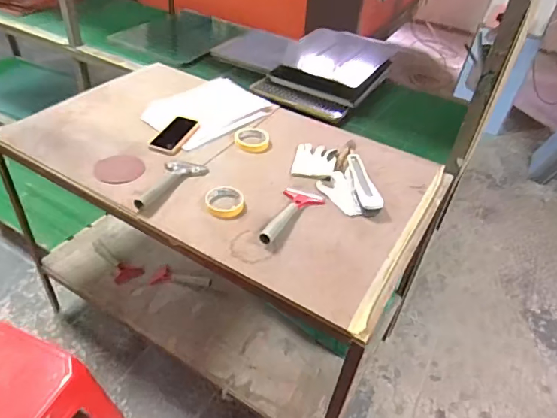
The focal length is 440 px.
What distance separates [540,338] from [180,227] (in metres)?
1.552

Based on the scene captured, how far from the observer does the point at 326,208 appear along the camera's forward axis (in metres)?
1.027

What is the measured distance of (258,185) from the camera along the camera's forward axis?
1089mm

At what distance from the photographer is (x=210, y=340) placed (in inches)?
54.53

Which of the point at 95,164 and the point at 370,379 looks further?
the point at 370,379

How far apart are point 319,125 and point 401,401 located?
0.972 metres

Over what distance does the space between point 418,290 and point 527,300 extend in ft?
1.670

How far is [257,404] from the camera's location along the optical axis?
3.891 ft

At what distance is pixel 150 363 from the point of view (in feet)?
5.014

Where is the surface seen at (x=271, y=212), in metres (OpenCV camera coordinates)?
(-0.016, 0.008, 1.012)

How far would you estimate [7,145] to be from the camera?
44.21 inches

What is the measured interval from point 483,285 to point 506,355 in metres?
0.343

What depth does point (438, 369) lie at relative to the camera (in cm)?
162.7

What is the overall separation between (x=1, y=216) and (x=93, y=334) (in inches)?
32.15

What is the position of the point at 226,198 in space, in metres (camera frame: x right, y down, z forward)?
(-0.124, -0.026, 1.045)

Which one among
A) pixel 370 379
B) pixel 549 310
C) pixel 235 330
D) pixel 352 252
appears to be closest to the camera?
pixel 352 252

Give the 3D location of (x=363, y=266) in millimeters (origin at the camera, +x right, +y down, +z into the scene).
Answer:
(174, 118, 901)

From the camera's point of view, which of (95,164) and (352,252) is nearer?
(352,252)

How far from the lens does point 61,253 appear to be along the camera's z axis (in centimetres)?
159.6

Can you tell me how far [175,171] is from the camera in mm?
1080

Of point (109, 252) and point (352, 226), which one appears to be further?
point (109, 252)

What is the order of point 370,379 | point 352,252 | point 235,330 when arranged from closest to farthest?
1. point 352,252
2. point 235,330
3. point 370,379

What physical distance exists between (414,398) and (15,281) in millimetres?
1616
